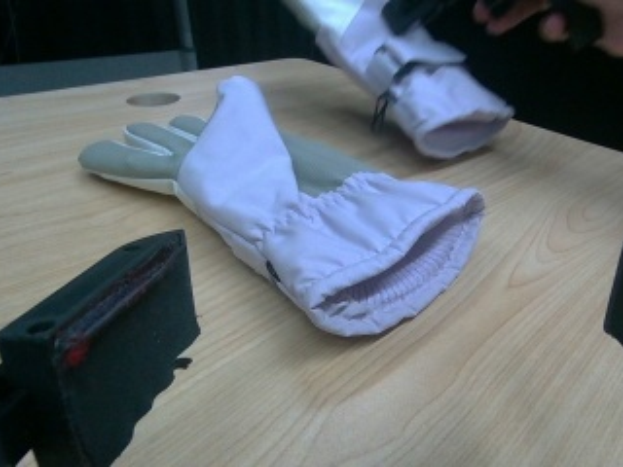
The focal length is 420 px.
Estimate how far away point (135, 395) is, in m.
0.07
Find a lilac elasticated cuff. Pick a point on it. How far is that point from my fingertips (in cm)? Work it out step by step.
Where the fingertips would meet: pixel (398, 241), depth: about 11.2 cm
Lilac elasticated cuff: pixel (328, 213), depth: about 19.3 cm
Ahead = object depth - fingertip depth = 19.3 - 11.2 = 8.1 cm
Right of the fingertips: about -2.5 cm
Down from the fingertips: about -1.1 cm
Straight-line distance = sqrt(ahead^2 + right^2 + down^2) = sqrt(8.1^2 + (-2.5)^2 + (-1.1)^2) = 8.5 cm
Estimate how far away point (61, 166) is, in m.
0.29
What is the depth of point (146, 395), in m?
0.07
